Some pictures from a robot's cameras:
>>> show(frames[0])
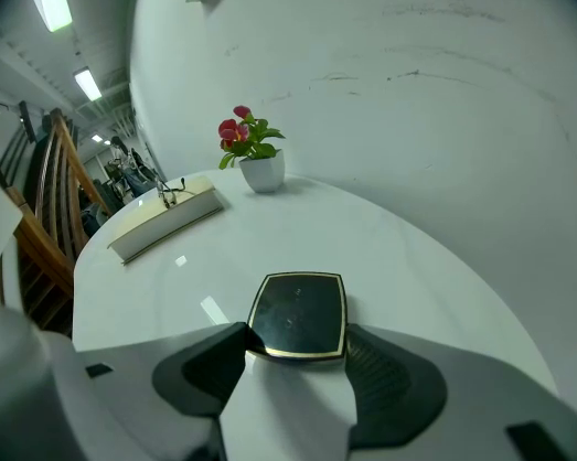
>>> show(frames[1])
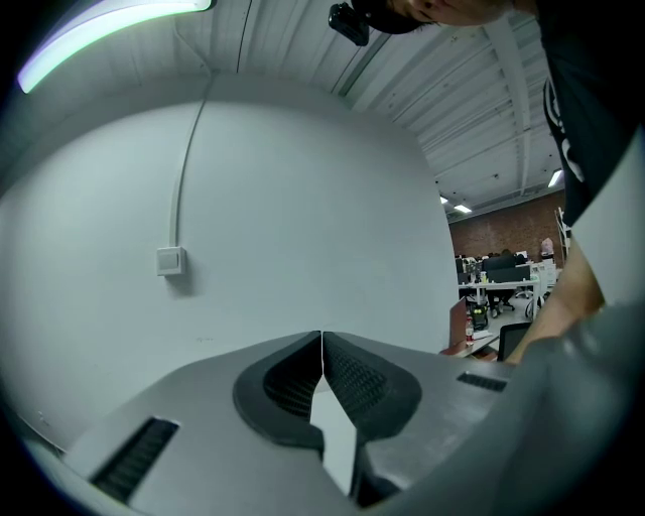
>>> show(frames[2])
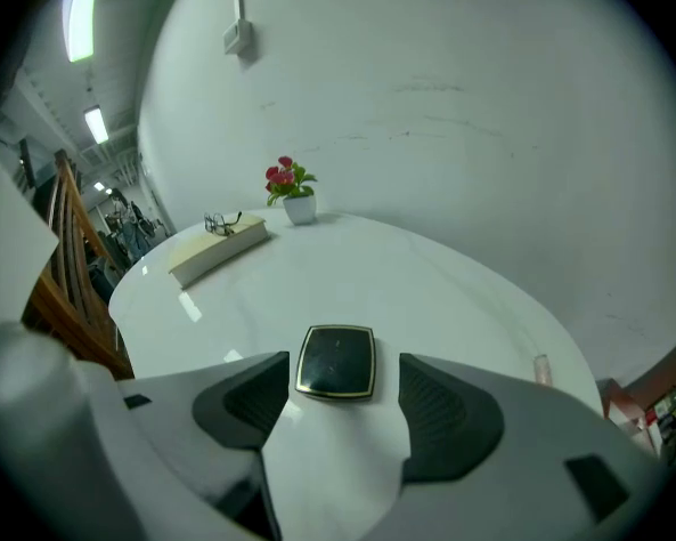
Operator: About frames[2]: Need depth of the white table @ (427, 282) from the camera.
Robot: about 0.223 m
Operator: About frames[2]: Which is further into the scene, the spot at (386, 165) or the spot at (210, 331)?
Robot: the spot at (386, 165)
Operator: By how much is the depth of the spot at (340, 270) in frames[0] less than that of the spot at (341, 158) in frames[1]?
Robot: 0.613 m
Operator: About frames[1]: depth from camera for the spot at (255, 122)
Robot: about 0.584 m
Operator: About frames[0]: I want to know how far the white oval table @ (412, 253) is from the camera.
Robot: about 0.158 m
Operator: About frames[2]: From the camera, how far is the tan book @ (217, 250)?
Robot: about 0.309 m
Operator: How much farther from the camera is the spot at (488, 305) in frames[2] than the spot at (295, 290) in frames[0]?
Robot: 0.071 m
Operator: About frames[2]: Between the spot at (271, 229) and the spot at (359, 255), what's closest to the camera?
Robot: the spot at (359, 255)
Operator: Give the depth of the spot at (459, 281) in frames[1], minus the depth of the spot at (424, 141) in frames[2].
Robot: 2.553 m
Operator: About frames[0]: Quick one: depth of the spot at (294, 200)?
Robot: about 0.288 m
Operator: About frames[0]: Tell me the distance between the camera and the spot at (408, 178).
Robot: about 0.201 m
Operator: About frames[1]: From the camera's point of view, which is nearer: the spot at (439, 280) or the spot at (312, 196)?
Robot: the spot at (312, 196)
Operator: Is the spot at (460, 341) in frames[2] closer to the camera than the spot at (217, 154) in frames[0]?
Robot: yes
